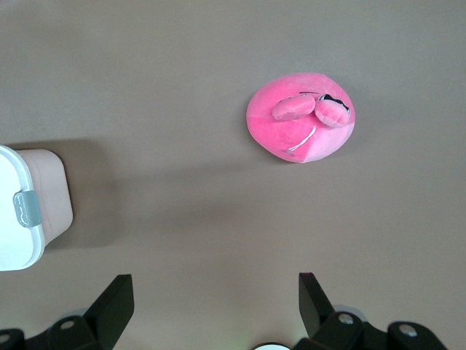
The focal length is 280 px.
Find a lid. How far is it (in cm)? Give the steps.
Position in the image: (22, 235)
Endpoints: (22, 158), (22, 268)
Size in the image = 268 - 158 = 110 px
True size ≈ 20.7 cm
Depth = focal length * true size / size in the image = 280 * 20.7 / 110 = 52.7 cm
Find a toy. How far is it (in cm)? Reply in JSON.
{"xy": [300, 116], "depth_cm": 41.2}
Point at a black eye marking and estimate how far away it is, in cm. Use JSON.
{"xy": [325, 96], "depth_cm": 42.0}
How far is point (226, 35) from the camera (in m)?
0.556
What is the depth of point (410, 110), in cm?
55.8
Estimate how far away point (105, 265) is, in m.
0.683
